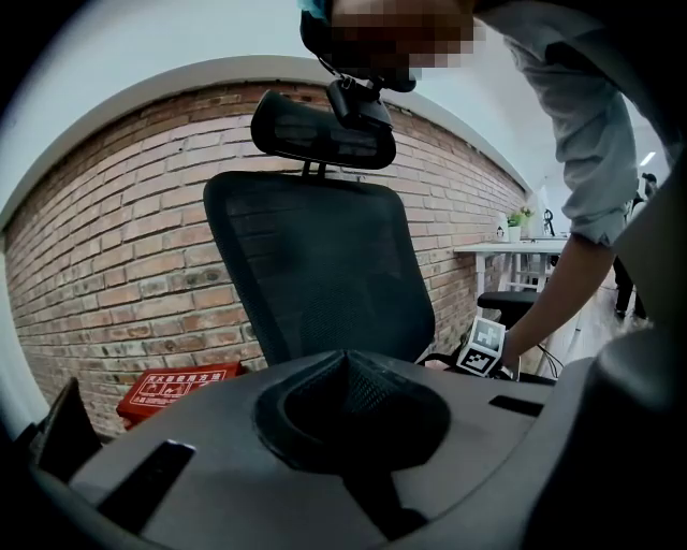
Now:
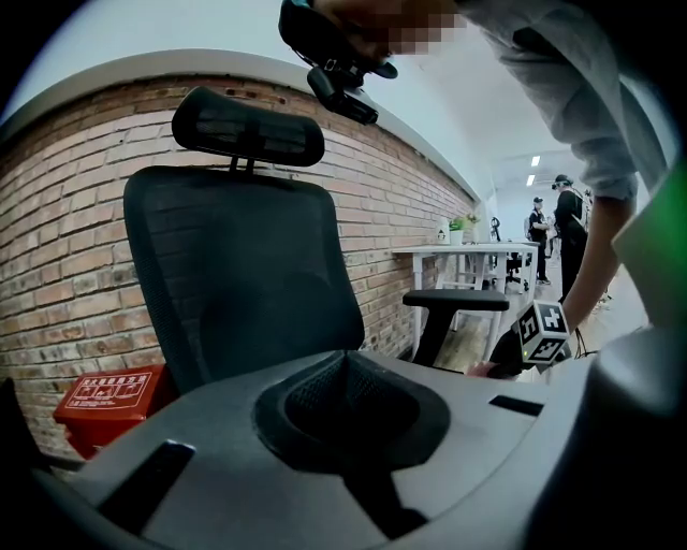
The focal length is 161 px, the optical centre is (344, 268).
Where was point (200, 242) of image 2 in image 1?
[290, 246]
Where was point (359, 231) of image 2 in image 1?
[423, 230]
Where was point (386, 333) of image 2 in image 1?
[445, 334]
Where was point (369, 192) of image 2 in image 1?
[430, 190]
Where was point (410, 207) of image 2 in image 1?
[468, 204]
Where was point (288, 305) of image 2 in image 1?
[372, 306]
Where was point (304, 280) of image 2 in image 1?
[385, 282]
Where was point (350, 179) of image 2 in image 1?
[411, 178]
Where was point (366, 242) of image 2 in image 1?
[429, 241]
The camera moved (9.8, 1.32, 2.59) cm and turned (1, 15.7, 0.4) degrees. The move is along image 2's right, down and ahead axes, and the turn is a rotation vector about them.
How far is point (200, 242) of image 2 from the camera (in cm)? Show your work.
Same point in image 1: (290, 246)
Lens distortion: too large to triangulate
Depth by eye ~ 27.1 cm
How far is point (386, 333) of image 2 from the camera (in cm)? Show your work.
Same point in image 1: (445, 334)
Lens distortion: too large to triangulate
Depth by eye ~ 97.6 cm
